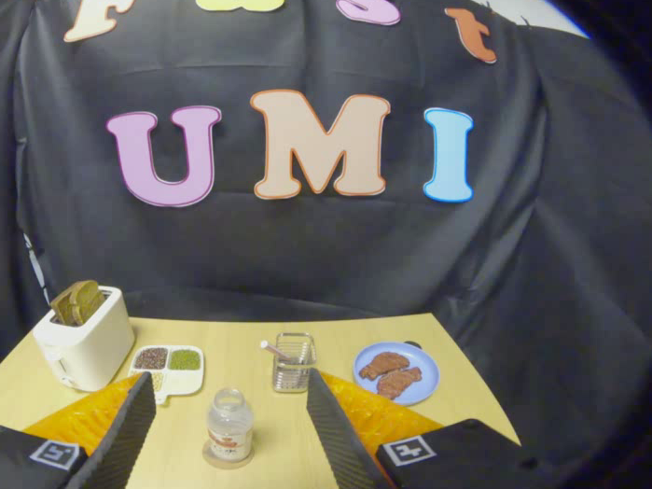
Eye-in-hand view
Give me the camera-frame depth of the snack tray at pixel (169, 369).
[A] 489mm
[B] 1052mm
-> A
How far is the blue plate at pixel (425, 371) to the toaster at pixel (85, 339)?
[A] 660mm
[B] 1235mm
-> A
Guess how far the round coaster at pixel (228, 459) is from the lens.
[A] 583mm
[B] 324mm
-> B
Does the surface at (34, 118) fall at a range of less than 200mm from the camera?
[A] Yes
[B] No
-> B
